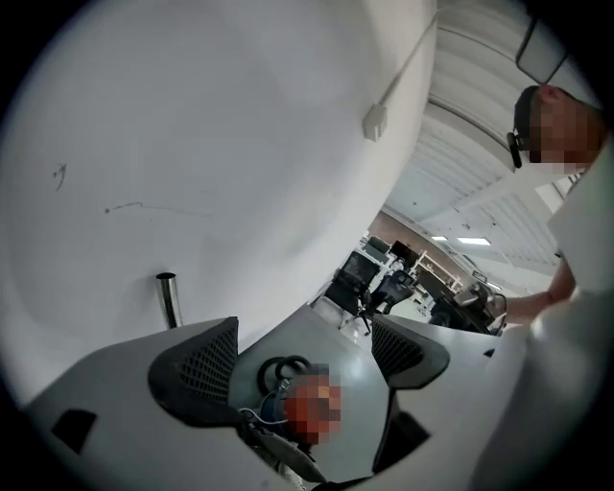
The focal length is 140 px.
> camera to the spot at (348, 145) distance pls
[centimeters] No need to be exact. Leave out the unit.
36
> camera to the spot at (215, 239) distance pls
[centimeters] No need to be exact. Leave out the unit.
22
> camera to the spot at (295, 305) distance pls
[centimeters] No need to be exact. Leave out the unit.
119
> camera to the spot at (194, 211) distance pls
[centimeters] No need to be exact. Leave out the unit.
17
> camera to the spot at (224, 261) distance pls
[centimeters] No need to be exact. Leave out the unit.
27
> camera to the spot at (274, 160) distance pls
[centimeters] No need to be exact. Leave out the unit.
22
